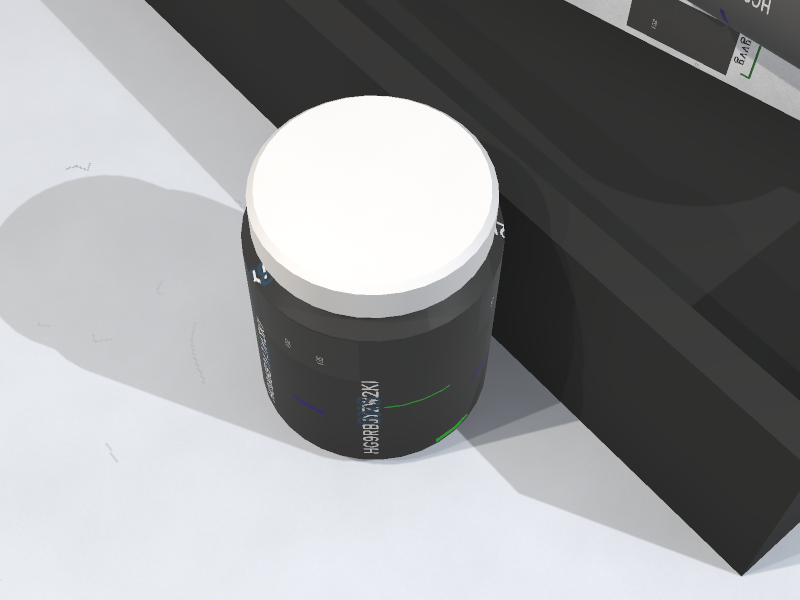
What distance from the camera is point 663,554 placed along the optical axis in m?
0.380

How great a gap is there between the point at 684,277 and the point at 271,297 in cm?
16.8

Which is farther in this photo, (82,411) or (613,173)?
(613,173)

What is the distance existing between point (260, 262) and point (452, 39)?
194mm

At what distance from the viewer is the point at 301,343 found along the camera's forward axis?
0.341 m

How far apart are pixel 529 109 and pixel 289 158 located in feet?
0.539

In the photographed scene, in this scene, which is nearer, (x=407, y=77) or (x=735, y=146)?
(x=407, y=77)

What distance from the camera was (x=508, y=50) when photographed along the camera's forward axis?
1.619 ft

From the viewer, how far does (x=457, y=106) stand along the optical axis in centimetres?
38.0

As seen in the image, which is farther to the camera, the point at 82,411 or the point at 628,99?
the point at 628,99

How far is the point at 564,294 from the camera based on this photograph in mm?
365

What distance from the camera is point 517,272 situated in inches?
15.02

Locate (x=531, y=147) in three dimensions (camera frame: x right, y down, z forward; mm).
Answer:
(50, -58, 466)

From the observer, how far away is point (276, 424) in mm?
403

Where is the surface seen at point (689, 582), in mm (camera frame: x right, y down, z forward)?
(89, 87, 375)

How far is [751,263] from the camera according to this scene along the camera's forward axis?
437 mm

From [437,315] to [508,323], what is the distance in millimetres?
80
